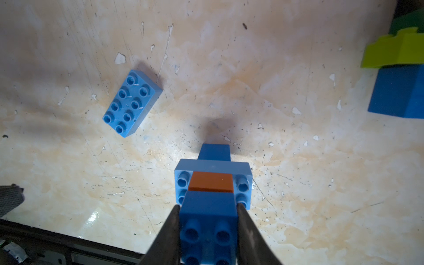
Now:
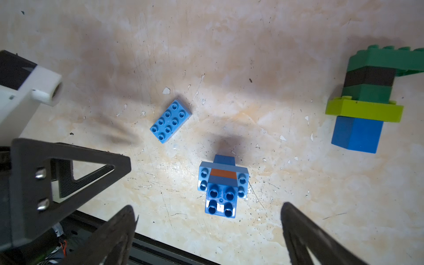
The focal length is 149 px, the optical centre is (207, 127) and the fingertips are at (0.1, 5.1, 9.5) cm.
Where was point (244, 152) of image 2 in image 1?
[242, 137]
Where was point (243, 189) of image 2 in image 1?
[245, 197]
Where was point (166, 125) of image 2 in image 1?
[124, 110]
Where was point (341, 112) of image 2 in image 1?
[399, 57]
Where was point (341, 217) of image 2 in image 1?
[375, 208]
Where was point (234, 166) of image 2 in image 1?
[228, 163]
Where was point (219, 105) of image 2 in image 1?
[201, 71]
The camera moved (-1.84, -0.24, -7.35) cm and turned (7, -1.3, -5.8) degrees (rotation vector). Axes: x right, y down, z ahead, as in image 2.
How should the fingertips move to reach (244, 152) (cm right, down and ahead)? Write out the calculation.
Match in image 1: (242, 137)
Lens distortion: small
Without the rotation = (242, 137) rotated by (-7, 1.3, 5.8) degrees = (244, 159)
Disparity in y = 159 - 152 = 7 px, too small to triangulate
Estimated depth: about 24.0 cm
Right of the camera: about 6.1 cm
Down from the camera: about 3.8 cm
Offset = (right, down, depth) - fingertips = (6.1, 3.8, 24.0) - (0.1, 5.1, 9.5) = (6.0, -1.3, 14.5) cm
Between the fingers? no
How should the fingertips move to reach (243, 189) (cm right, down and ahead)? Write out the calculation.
Match in image 1: (245, 197)
Lens distortion: small
Without the rotation = (245, 197) rotated by (-7, 1.3, 5.8) degrees = (243, 225)
Disparity in y = 225 - 189 = 36 px
Pixels from centre = 225 - 127 = 98 px
Depth = (focal length * move down - pixels from centre * move ahead) / disparity = (149 * (-0.24) - 98 * (-7.35)) / 36 = (-35.76 - (-720.3)) / 36 = 684.54 / 36 = 19.0 cm
Right of the camera: about 4.7 cm
Down from the camera: about 7.4 cm
Offset = (right, down, depth) - fingertips = (4.7, 7.4, 19.0) - (0.1, 5.1, 9.5) = (4.6, 2.3, 9.5) cm
Between the fingers? no
